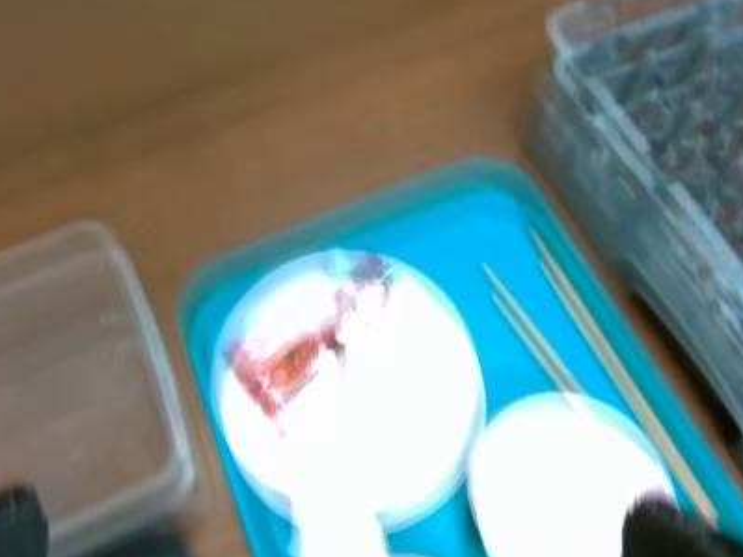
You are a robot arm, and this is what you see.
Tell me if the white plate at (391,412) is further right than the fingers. Yes
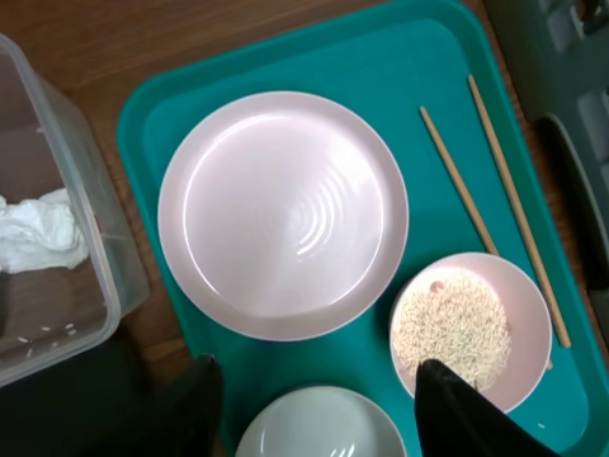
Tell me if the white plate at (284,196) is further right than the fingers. No
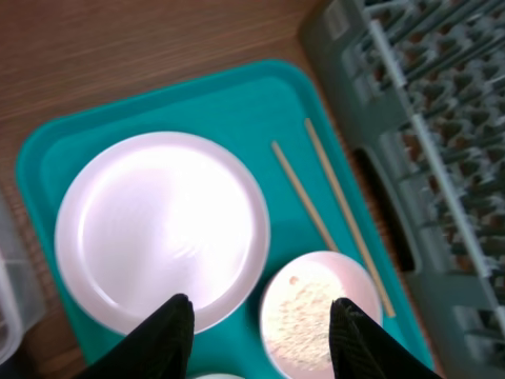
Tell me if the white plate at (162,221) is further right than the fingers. No
